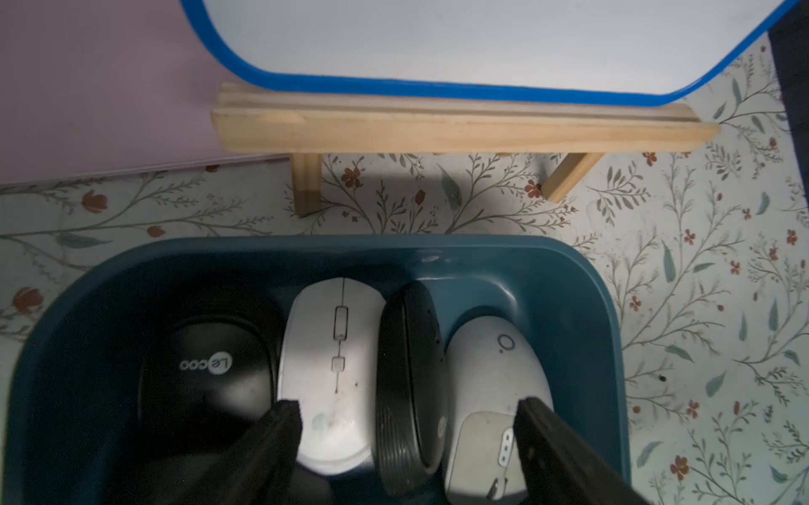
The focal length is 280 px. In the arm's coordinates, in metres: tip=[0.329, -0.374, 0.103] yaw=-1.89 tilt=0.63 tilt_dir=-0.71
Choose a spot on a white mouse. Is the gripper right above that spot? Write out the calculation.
White mouse: at (327, 369)
Where the gripper would land: (380, 374)
Offset right in the image ≈ -0.025 m
Offset up in the image ≈ 0.001 m
Image right, in the arm's axes = (cos(yaw), sin(yaw)) = (cos(-1.89), sin(-1.89)) = (-0.314, -0.949)
Image up, in the arm's axes = (-sin(yaw), cos(yaw)) = (0.949, -0.314)
Move = offset right × image right + offset up × image up = -0.025 × (-0.314, -0.949) + 0.001 × (0.949, -0.314) = (0.009, 0.023) m
Goal = tip + move = (0.329, -0.374) + (0.009, 0.023) = (0.338, -0.351) m
Length of the move = √(0.009² + 0.023²) = 0.025 m
Lined up (within 0.02 m)? 0.025 ≥ 0.02, so no
